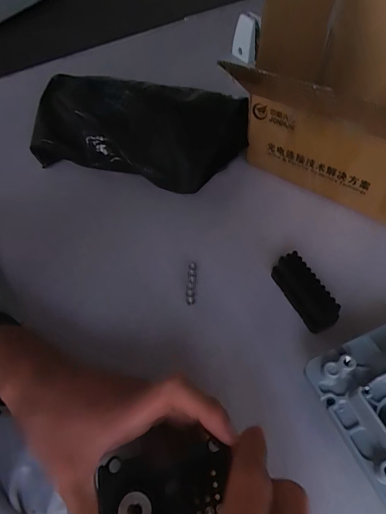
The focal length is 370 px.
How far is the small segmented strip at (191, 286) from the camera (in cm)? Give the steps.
Opposite edges: (192, 261), (190, 305)
True size ≈ 4.1 cm
Size in the image = √((192 - 190)² + (305 - 261)²) = 44 px
Distance = focal length · true size / size in the image = 370 · 4.1 / 44 = 34.5 cm
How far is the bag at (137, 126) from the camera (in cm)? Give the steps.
Opposite edges: (38, 106), (247, 146)
True size ≈ 24.8 cm
Size in the image = √((247 - 38)² + (146 - 106)²) = 213 px
Distance = focal length · true size / size in the image = 370 · 24.8 / 213 = 43.1 cm
